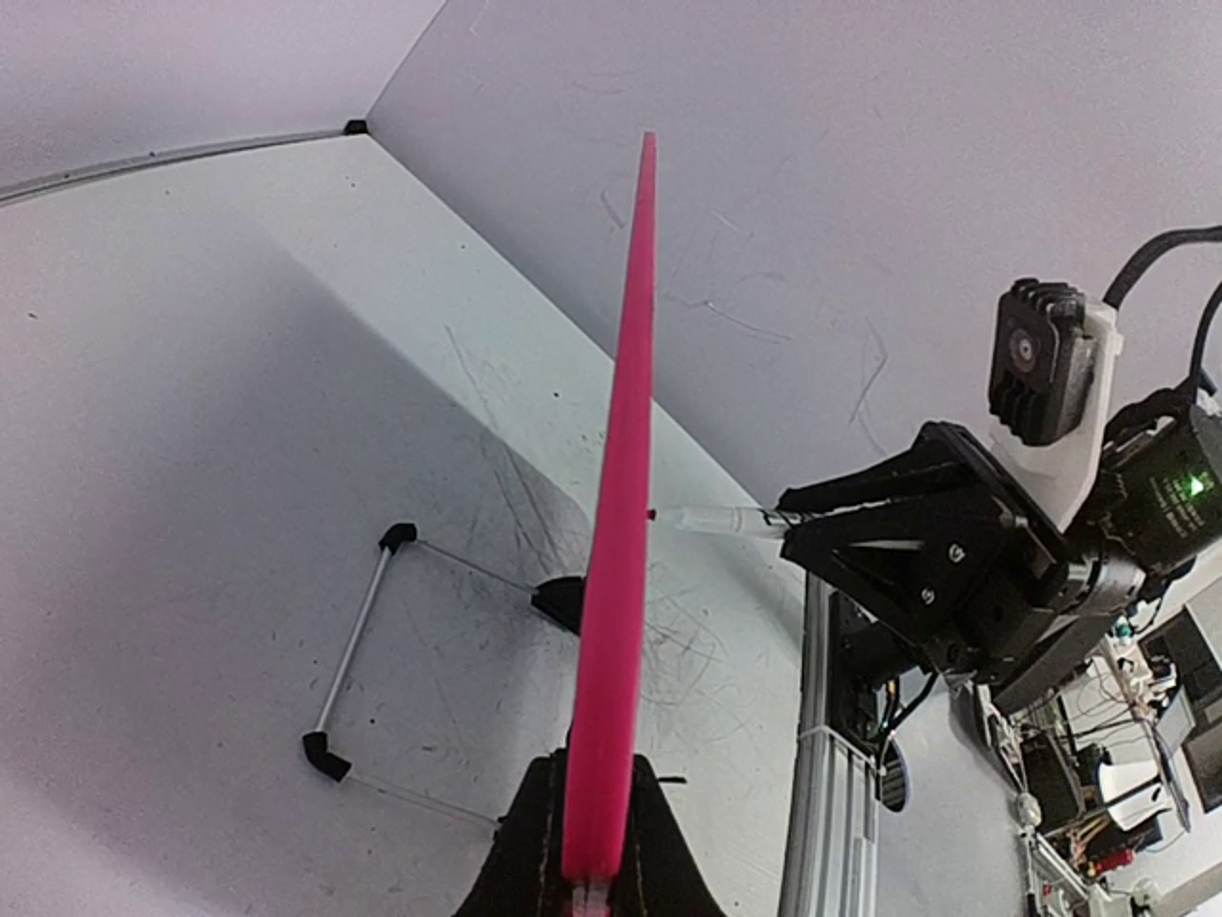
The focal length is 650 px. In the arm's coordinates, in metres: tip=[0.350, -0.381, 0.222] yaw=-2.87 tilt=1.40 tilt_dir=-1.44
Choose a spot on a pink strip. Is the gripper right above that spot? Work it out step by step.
Pink strip: pixel (600, 746)
Going straight down, the gripper lands at: (265, 897)
Offset right in the image ≈ -0.019 m, ignoring height (the point only appears right of the landing spot because of the viewpoint)
Offset up in the image ≈ -0.010 m, ignoring height (the point only appears above the landing spot because of the viewpoint)
Image right, in the arm's axes = (cos(yaw), sin(yaw)) = (cos(-2.87), sin(-2.87)) = (-0.963, -0.268)
Image up, in the arm's axes = (-sin(yaw), cos(yaw)) = (0.268, -0.963)
Move = offset right × image right + offset up × image up = -0.019 × (-0.963, -0.268) + (-0.010) × (0.268, -0.963) = (0.016, 0.015) m
Goal = tip + move = (0.350, -0.381) + (0.016, 0.015) = (0.366, -0.366) m
Distance to move = √(0.016² + 0.015²) = 0.022 m
Lined up (within 0.02 m)? 0.022 ≥ 0.02, so no
